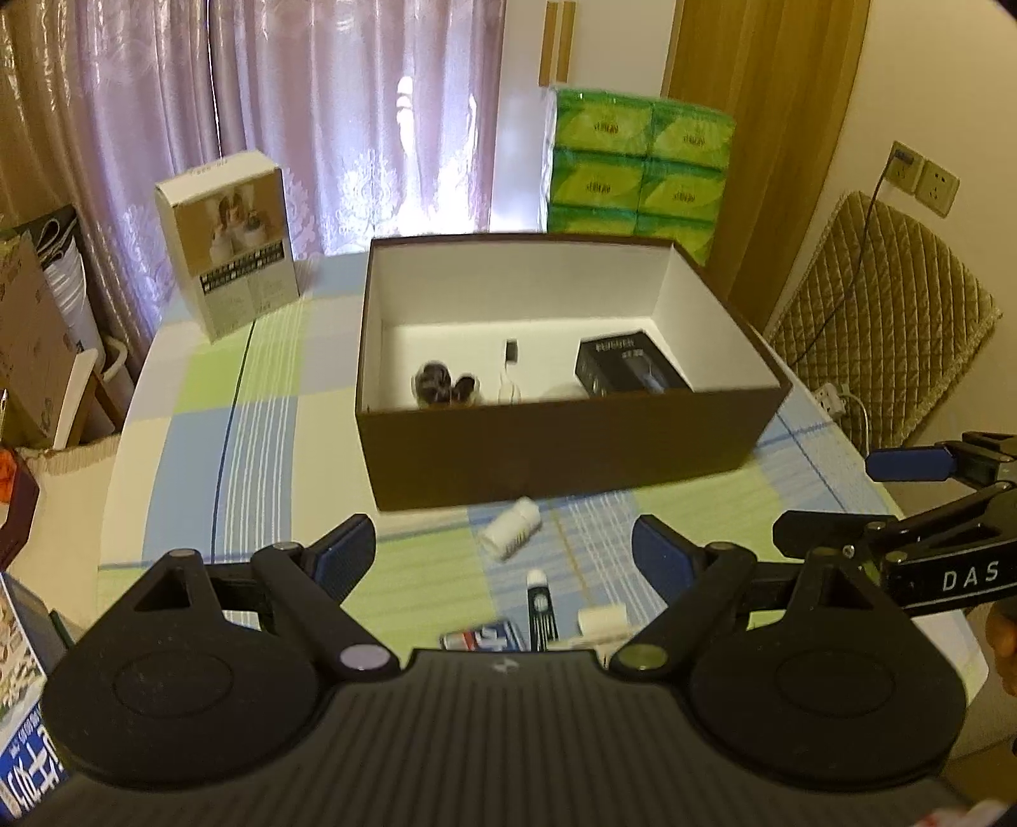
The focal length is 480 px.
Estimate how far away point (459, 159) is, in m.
1.328
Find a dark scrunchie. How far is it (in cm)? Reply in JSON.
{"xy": [439, 390], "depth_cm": 42.0}
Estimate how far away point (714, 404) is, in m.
0.339
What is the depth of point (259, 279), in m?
0.499
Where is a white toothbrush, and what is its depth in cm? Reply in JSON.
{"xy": [510, 376], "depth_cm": 49.3}
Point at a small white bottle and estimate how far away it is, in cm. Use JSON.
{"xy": [512, 536], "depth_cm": 35.0}
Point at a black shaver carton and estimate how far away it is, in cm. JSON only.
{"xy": [627, 366], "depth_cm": 44.9}
